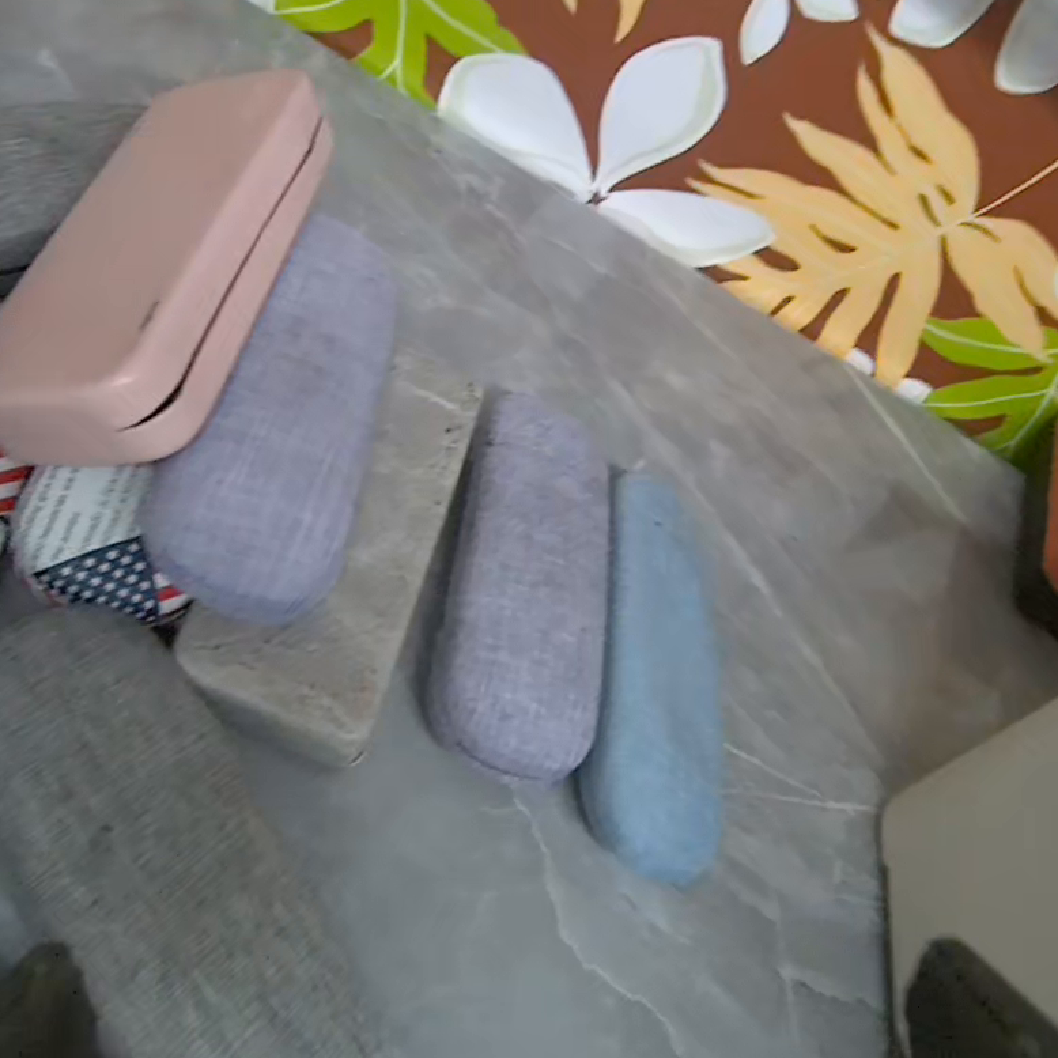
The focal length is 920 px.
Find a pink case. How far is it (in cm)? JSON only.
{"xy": [97, 369], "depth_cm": 24.9}
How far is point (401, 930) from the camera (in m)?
0.29
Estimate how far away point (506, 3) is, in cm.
52.5
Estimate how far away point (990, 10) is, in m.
0.48
